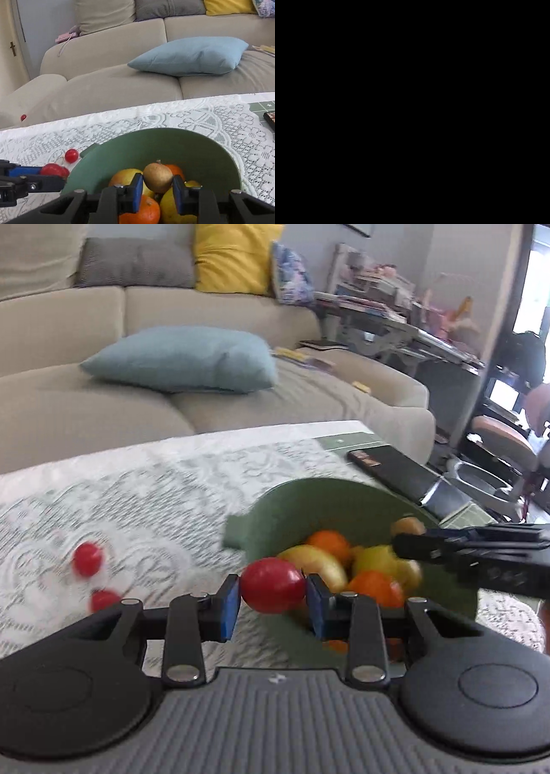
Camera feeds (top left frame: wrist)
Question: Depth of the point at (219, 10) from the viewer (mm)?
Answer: 1057

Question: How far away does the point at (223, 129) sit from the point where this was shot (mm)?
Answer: 362

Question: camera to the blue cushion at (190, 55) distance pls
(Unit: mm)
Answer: 649

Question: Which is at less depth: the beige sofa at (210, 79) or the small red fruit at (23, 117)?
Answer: beige sofa

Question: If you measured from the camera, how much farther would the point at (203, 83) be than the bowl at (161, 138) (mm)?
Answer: 361

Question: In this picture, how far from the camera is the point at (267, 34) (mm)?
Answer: 1018

